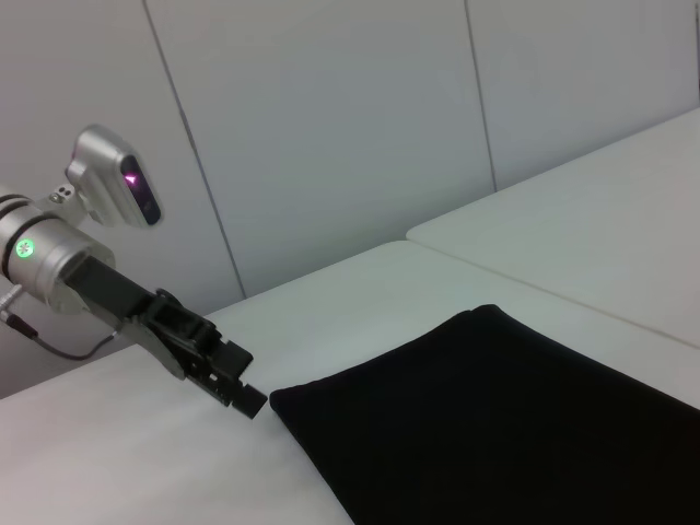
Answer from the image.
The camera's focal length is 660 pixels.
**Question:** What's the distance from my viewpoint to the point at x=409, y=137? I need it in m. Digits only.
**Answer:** 0.901

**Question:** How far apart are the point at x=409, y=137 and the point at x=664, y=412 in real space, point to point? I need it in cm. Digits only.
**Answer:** 55.6

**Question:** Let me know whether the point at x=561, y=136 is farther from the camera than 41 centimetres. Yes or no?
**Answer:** yes

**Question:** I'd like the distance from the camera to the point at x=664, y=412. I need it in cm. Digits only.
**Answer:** 42.9

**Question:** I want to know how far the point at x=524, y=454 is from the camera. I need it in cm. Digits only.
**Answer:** 42.7

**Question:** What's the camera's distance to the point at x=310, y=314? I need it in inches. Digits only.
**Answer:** 28.2

